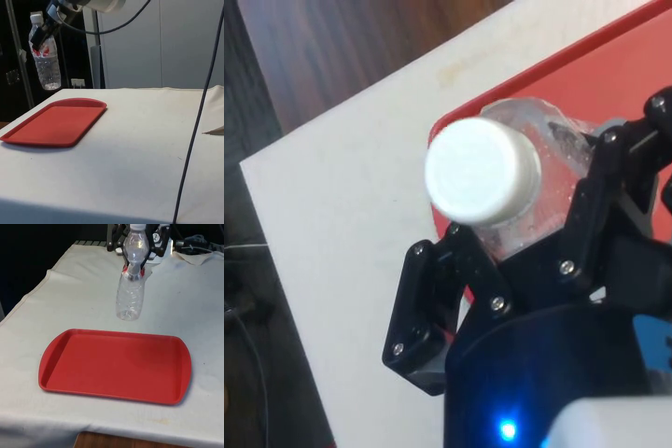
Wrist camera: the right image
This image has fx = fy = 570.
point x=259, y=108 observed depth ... 166.0 cm
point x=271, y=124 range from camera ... 164.3 cm
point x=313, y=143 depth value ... 62.7 cm
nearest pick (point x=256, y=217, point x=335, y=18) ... point x=335, y=18
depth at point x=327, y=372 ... 60.9 cm
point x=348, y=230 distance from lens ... 60.6 cm
